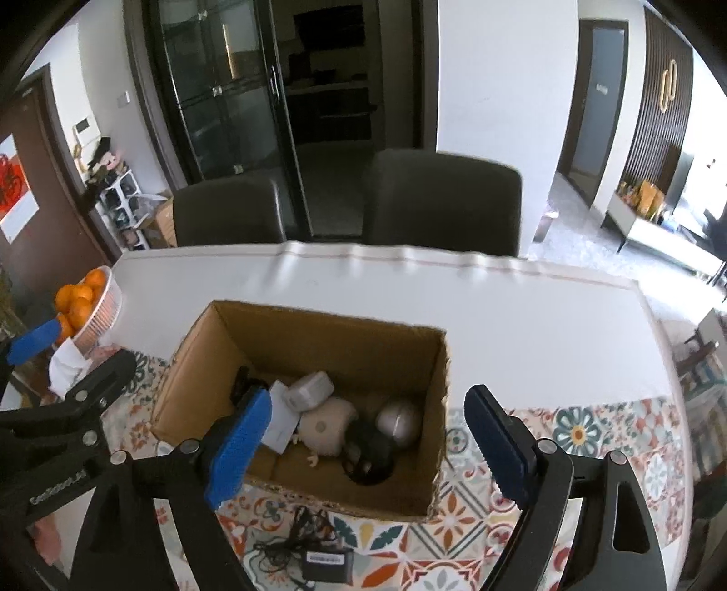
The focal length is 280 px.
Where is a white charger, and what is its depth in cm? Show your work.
Position in the image: (309, 390)
Edge pixels: (300, 378), (318, 406)
Apparent span = sqrt((318 - 300)^2 + (406 - 378)^2) = 33 px
Real span ≈ 3.7 cm
Distance = focal length * real span / apparent span = 280 * 3.7 / 33 = 31.4 cm
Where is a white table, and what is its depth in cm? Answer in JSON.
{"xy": [522, 318], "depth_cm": 40.0}
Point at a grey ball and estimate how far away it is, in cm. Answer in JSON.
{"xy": [400, 423], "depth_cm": 28.4}
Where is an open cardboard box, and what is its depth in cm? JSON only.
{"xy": [327, 336], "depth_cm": 25.3}
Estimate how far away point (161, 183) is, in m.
1.30
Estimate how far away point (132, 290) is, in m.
0.52
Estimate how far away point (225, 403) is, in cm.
28.9
